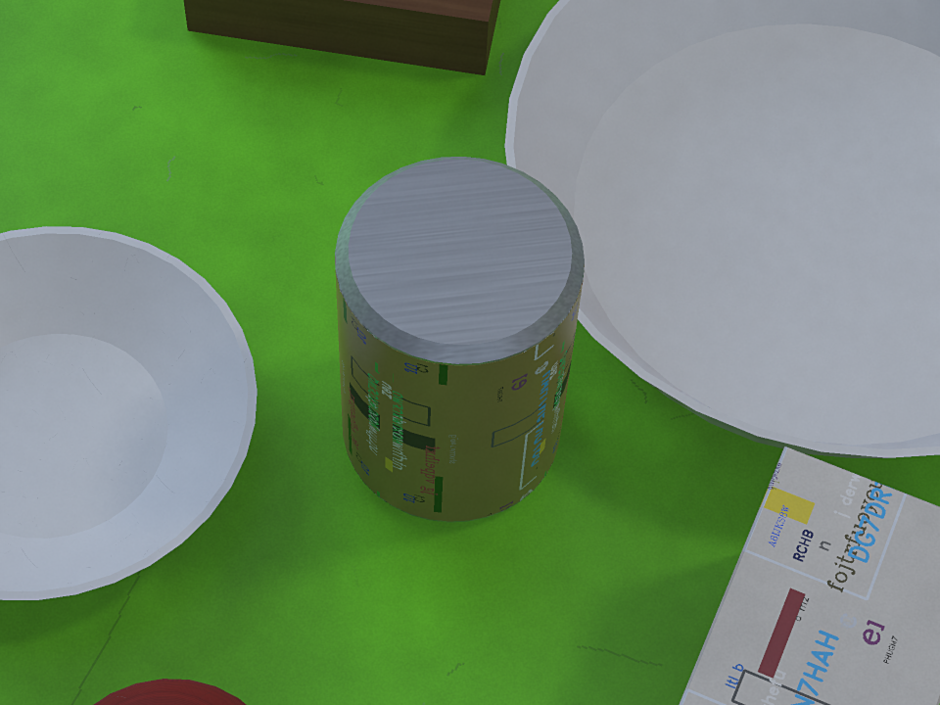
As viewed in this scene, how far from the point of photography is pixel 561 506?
67.0cm

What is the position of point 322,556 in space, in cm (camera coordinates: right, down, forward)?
(-4.8, 6.7, 65.7)

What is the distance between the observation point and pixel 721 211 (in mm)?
730

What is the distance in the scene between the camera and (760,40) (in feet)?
2.53

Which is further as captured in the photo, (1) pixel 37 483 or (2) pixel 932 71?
(2) pixel 932 71

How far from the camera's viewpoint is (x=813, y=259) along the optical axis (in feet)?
2.36

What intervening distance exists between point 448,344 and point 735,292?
0.17 m

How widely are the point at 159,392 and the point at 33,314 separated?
0.175 ft

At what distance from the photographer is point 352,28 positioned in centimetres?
75.3

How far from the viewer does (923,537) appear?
0.59 meters

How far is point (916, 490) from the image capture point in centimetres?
67.7

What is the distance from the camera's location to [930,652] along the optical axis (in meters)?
0.57

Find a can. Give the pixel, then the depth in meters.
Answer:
(455, 335), 0.574 meters

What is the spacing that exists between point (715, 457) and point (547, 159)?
0.12 m

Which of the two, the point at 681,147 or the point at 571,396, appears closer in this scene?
the point at 571,396

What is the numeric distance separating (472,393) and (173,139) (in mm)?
211

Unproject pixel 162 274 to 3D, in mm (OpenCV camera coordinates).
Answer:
(-106, -27, 687)

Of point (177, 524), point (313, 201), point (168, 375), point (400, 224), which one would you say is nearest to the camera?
point (400, 224)
